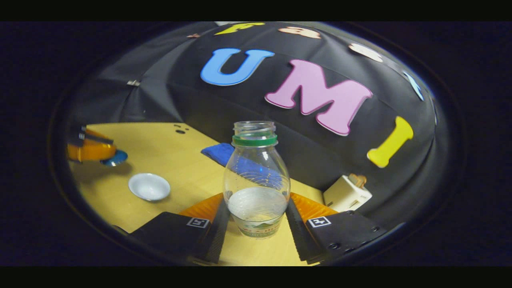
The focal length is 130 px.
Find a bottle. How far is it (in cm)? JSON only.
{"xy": [257, 178], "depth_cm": 9.7}
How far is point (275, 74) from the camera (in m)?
0.422
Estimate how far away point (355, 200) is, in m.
0.328
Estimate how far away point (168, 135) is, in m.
0.447
